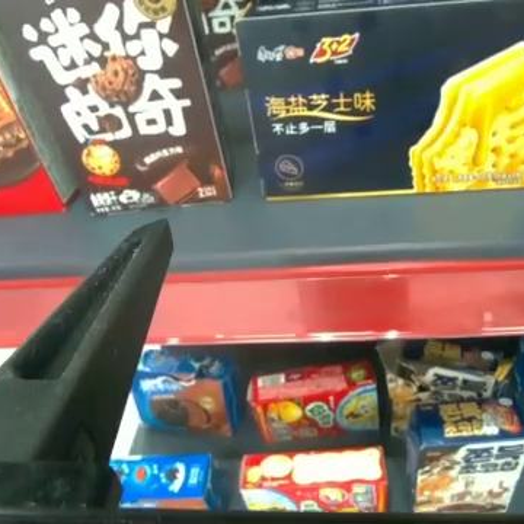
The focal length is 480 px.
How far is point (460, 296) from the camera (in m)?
0.25
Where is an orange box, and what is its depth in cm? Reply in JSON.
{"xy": [334, 479], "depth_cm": 47.1}
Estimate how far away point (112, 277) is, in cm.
10.2
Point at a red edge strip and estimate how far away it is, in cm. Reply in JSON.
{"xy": [446, 297], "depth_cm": 25.0}
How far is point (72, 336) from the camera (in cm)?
8.8
